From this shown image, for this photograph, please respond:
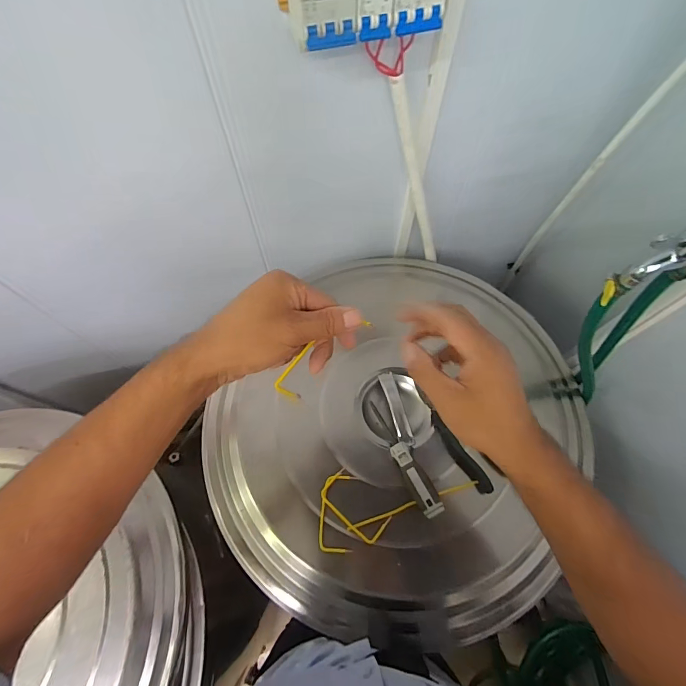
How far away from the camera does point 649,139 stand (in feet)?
2.027

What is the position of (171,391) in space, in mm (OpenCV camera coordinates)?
(-116, 32, 258)

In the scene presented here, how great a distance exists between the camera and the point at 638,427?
64.5 cm

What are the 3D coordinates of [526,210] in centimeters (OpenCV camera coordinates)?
(39.3, -28.5, 80.2)

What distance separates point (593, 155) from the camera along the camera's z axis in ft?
2.200

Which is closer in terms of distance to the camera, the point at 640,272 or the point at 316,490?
the point at 640,272

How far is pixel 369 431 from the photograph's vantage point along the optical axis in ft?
1.992

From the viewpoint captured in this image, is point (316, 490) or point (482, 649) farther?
point (482, 649)

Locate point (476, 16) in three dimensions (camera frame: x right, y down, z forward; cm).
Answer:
(19.7, -48.3, 54.7)

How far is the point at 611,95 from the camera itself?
59.9 centimetres

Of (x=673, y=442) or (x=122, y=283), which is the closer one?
(x=673, y=442)

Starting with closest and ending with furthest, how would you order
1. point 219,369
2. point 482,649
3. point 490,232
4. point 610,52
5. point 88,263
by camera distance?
point 219,369, point 610,52, point 88,263, point 490,232, point 482,649

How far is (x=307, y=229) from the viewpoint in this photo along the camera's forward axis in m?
0.682

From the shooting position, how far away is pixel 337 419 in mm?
615

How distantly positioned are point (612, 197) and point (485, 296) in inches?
12.04

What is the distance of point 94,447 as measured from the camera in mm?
244

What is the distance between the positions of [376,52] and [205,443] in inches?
23.68

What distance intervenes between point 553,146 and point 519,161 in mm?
56

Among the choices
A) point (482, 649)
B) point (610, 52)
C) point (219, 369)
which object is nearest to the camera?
point (219, 369)

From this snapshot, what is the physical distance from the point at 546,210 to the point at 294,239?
1.770 ft

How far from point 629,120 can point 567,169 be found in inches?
4.42

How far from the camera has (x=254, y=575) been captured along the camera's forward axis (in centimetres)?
54.5

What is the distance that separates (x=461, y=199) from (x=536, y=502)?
62.6 cm
